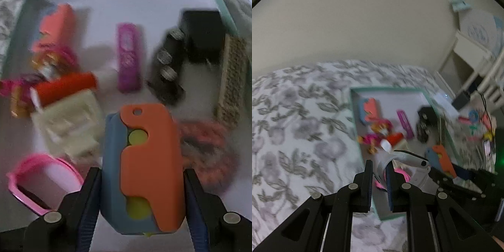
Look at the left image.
* **the orange-and-blue plastic toy at pixel 143,168 est. width:** 1.6 inches.
* **the cream block at pixel 69,128–the braided coil at pixel 207,149 distance:** 4.1 inches.
* **distant one of the orange-and-blue plastic toy at pixel 143,168, the cream block at pixel 69,128:** The cream block.
